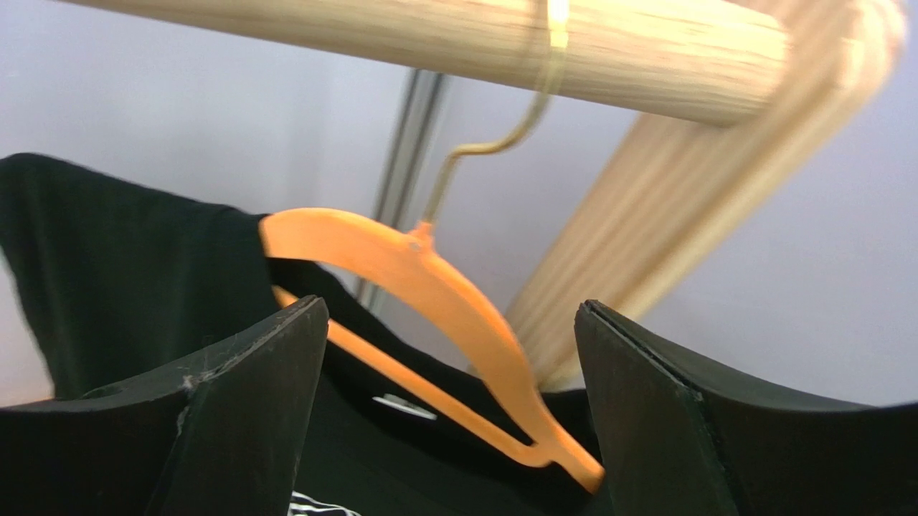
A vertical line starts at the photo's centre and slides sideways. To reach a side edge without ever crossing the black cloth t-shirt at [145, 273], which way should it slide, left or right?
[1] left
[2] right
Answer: 2
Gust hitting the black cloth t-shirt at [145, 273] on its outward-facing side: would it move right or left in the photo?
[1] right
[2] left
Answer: 1
